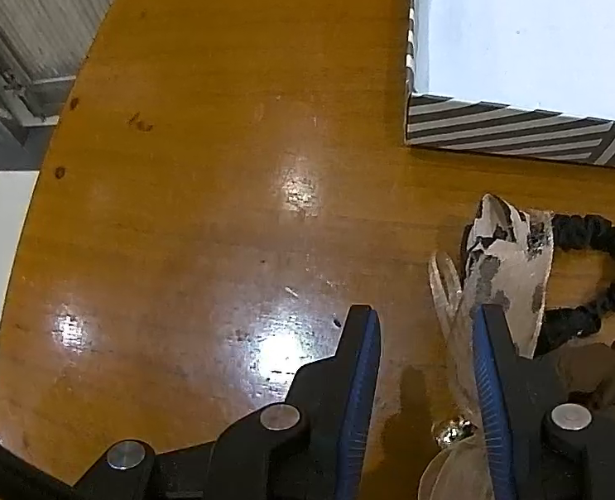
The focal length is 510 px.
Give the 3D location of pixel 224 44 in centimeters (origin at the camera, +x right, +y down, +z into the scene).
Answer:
(-4.6, -10.3, 24.6)

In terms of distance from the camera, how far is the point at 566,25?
0.22 m

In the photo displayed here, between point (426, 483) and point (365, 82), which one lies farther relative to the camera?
point (365, 82)

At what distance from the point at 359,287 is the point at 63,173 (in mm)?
158

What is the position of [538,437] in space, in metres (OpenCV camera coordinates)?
(0.036, 0.032, 0.073)

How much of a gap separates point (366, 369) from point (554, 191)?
0.455 ft

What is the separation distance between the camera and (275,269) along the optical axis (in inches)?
7.88

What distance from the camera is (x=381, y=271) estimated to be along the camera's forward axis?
0.19m

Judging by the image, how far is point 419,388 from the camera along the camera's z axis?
6.93 inches

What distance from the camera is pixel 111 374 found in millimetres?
196

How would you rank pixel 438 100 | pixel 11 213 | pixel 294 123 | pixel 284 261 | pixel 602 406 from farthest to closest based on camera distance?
pixel 11 213 → pixel 294 123 → pixel 284 261 → pixel 438 100 → pixel 602 406

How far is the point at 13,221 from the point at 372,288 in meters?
1.35

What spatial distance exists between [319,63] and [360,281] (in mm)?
109

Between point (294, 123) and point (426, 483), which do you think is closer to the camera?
point (426, 483)

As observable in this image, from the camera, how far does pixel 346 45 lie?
234 mm

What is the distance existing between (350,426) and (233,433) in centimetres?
2.0

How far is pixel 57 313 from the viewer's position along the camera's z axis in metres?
0.21

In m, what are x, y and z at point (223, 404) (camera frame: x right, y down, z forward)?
(-0.034, 0.058, 0.185)

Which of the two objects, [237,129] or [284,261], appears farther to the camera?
[237,129]

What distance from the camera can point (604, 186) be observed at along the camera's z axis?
19.0 centimetres

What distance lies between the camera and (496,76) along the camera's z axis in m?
0.21

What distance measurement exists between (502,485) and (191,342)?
0.14 m

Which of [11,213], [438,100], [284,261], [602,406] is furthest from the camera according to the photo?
[11,213]
